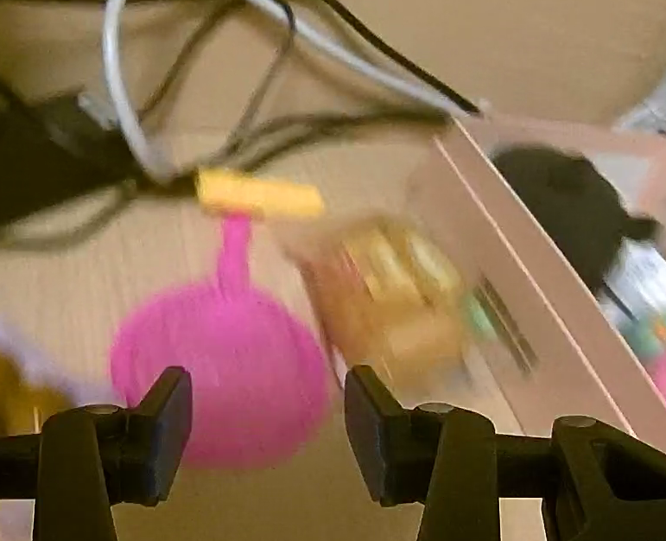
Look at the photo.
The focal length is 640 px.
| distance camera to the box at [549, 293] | 24.4 cm |
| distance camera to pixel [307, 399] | 22.4 cm |
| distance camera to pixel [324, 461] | 22.7 cm |
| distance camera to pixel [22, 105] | 27.4 cm |
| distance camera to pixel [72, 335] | 23.9 cm |
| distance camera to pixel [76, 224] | 28.4 cm |
